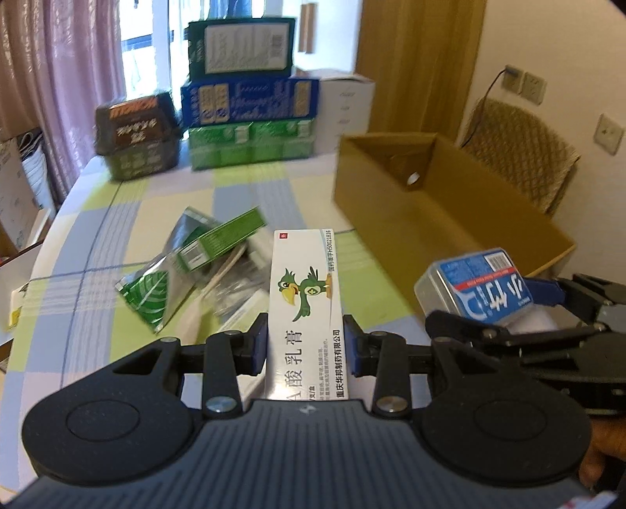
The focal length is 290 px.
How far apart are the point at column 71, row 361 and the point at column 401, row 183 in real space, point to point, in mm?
The distance is about 617mm.

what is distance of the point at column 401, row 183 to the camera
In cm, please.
Close to 54.4cm.

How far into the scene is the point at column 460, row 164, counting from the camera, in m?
Close to 0.457m.

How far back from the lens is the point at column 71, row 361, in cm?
It's roughly 25.1cm from the lens.

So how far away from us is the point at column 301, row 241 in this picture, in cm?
Around 17.5cm.

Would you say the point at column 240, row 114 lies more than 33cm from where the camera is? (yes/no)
Yes

